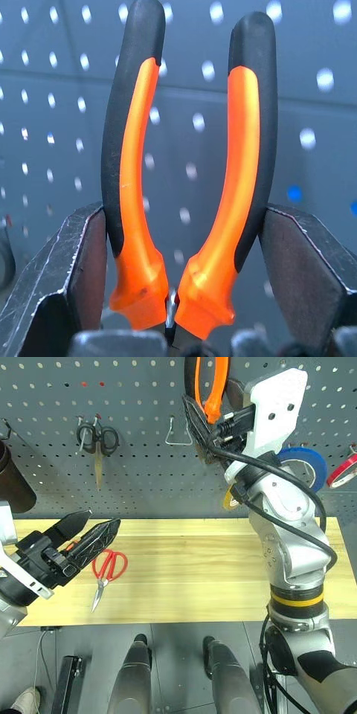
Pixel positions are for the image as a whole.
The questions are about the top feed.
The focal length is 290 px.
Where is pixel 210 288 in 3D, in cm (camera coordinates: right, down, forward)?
(0.9, 3.2, 8.7)

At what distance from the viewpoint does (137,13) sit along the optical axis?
84 mm

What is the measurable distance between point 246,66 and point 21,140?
160 mm

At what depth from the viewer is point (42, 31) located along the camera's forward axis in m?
0.167

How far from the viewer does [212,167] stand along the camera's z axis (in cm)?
14.4

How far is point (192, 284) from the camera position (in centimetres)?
8.8

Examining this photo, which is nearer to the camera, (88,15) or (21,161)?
(88,15)

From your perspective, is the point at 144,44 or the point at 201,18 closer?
the point at 144,44

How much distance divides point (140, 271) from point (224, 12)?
0.115 metres

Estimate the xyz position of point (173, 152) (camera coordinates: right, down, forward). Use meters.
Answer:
(-0.002, -0.014, 0.150)

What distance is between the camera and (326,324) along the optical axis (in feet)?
0.215

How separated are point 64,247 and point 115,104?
0.042m

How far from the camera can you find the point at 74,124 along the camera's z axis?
0.557ft

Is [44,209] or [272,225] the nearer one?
[272,225]

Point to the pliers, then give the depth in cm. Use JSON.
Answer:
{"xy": [243, 141], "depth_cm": 8.6}

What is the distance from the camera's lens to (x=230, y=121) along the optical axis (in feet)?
0.297

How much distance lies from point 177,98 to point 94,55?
0.055 m

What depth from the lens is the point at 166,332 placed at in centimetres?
9.4
